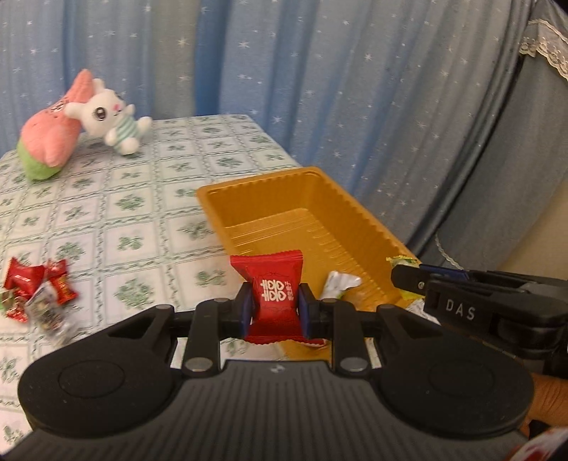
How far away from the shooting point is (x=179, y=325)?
0.298 feet

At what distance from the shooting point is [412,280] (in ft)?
0.553

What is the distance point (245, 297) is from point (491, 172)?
3.764 feet

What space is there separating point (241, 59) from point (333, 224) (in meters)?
0.591

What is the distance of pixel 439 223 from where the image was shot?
1136mm

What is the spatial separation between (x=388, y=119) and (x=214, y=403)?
110.4 cm

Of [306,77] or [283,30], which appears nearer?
[283,30]

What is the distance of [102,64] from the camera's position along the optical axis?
0.560 meters

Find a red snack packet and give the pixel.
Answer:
(274, 284)

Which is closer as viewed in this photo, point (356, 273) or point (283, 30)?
point (356, 273)

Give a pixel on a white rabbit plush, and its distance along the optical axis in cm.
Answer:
(113,119), 43.6 cm

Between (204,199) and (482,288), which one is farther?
(204,199)

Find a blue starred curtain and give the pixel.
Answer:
(355, 89)

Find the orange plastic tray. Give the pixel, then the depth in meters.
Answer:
(284,216), 0.435 meters

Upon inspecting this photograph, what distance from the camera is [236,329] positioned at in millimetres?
95

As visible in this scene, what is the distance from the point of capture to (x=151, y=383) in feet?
0.162

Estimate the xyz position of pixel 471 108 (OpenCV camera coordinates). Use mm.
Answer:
(805, -479, 798)

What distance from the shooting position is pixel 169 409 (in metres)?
0.043

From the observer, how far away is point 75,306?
0.814 feet

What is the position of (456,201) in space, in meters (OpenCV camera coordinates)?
(0.841, -0.106, 1.037)

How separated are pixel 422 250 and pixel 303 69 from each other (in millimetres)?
1055
